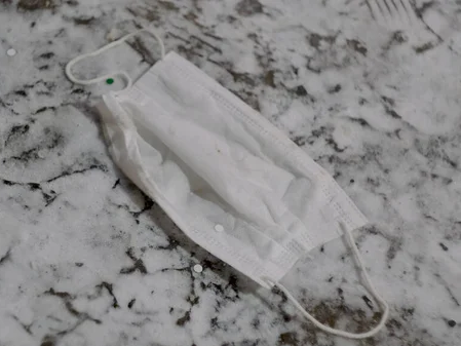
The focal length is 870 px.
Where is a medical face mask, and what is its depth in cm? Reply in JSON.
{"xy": [226, 171], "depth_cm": 52.4}
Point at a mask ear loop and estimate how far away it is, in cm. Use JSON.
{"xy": [367, 286], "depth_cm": 52.7}
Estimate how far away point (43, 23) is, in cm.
59.6
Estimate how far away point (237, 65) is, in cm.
59.8
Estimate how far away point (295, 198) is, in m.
0.531
